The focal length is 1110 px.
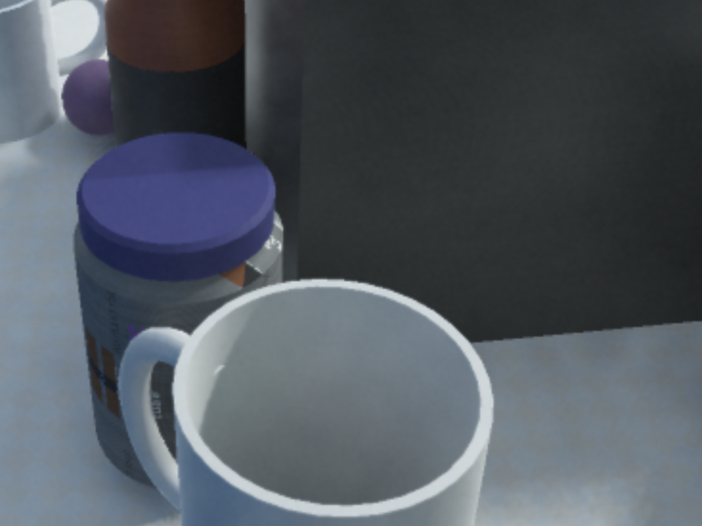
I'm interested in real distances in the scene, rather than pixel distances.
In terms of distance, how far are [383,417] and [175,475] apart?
0.237 ft

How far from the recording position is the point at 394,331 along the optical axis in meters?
0.324

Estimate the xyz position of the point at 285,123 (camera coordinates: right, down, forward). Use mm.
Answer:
(-24, -52, 415)

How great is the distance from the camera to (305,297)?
32.1 centimetres

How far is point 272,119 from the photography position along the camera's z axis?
1.474ft

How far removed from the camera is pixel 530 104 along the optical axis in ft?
1.301

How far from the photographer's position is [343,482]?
1.226 feet

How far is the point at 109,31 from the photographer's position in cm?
45.0

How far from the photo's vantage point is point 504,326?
466 mm

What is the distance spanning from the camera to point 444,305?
1.482 ft

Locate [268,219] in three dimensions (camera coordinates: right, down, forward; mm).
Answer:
(-26, -14, 347)
